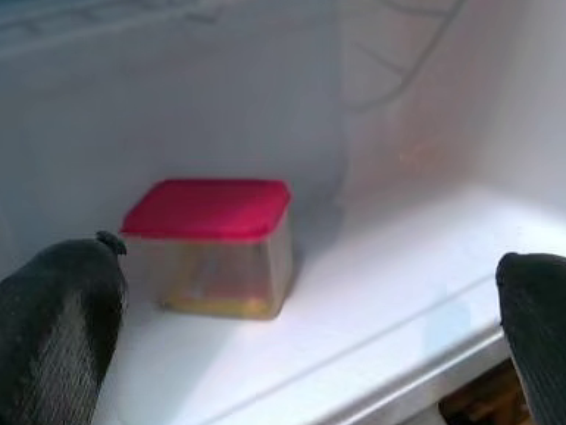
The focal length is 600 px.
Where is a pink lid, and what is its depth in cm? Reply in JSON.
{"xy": [185, 209], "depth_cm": 36.4}
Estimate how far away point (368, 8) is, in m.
0.465
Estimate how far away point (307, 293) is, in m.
0.387
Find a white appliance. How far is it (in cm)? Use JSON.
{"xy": [427, 40], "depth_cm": 46.0}
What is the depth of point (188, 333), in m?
0.366
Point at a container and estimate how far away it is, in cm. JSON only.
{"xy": [215, 237], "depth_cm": 33.8}
